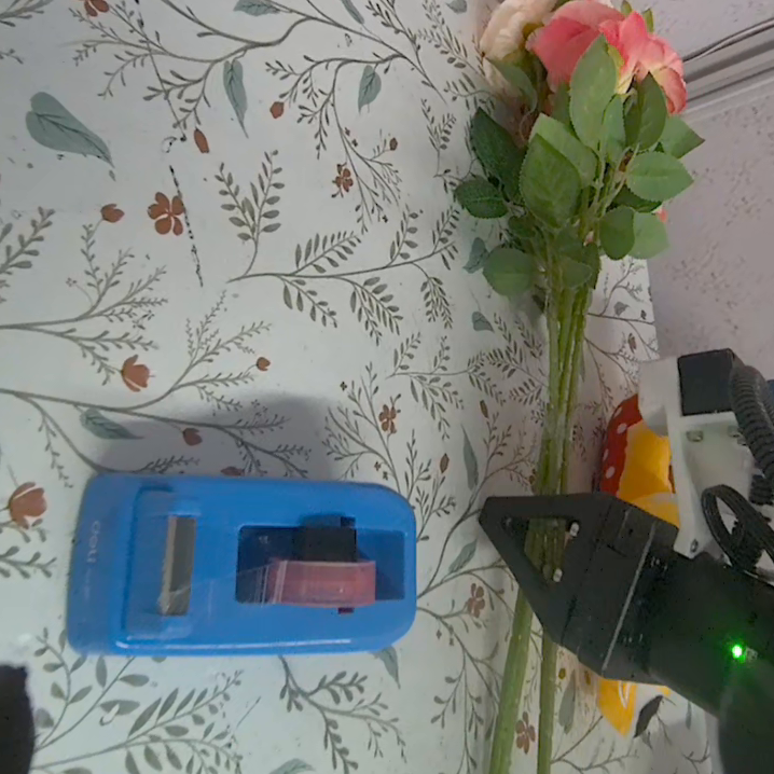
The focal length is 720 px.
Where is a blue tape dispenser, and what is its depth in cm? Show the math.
Location: (236, 564)
Edge pixels: (69, 563), (415, 576)
Size in the image = √((415 - 69)² + (576 - 563)²) = 346 px
Physical size ≈ 11.5 cm
Distance from the camera = focal length · physical size / size in the image = 720 · 11.5 / 346 = 23.9 cm
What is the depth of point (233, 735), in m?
0.25
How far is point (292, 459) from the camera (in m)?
0.29
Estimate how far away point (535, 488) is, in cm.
41.4
